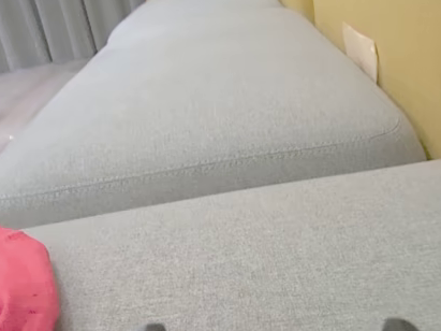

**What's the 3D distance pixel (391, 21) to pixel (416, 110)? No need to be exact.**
Approximately 17 centimetres.

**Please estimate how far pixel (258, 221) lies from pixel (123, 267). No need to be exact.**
Around 9 centimetres.

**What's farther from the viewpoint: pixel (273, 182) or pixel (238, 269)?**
Pixel (273, 182) is further.

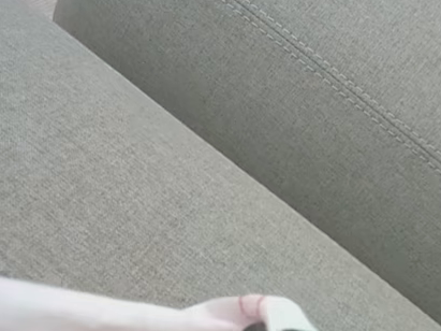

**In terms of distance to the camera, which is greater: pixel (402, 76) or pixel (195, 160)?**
Pixel (402, 76) lies farther out.

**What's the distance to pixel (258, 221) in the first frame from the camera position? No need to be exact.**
Approximately 36 centimetres.

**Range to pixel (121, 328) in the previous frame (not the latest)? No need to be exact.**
The camera is 26 centimetres from pixel (121, 328) in the previous frame (not the latest).

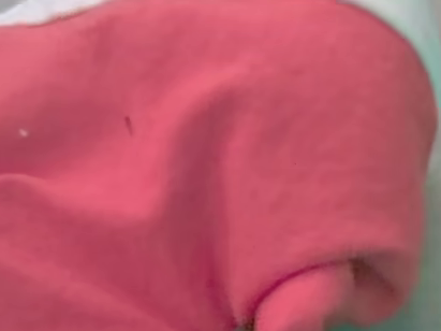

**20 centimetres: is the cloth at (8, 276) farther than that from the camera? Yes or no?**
no

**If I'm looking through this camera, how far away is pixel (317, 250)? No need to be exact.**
About 8 centimetres from the camera.

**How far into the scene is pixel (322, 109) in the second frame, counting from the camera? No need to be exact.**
Roughly 36 centimetres.

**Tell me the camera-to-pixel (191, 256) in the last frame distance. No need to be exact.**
Its depth is about 9 centimetres.

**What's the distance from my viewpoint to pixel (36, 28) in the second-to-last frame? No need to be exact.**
25 centimetres from the camera.

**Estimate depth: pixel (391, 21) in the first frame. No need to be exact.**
Roughly 80 centimetres from the viewpoint.

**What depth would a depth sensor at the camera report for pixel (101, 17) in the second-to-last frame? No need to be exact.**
Somewhere near 42 centimetres.

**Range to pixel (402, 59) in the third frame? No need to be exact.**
Somewhere near 10 centimetres.

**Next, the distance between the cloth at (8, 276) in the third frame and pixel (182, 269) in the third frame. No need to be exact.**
3 centimetres or so.

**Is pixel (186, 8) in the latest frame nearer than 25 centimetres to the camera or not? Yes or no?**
yes

